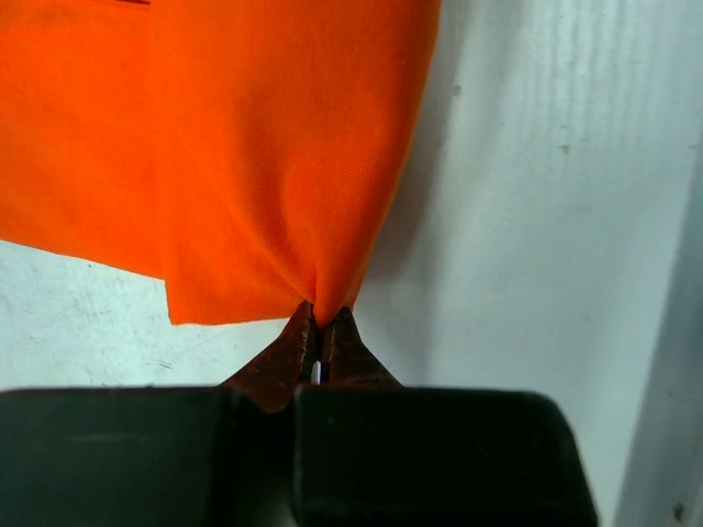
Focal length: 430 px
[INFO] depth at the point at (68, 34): 151 mm
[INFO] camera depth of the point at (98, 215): 180 mm
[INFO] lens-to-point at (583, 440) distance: 169 mm
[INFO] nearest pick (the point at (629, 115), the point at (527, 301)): The point at (629, 115)
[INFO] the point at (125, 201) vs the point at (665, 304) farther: The point at (125, 201)
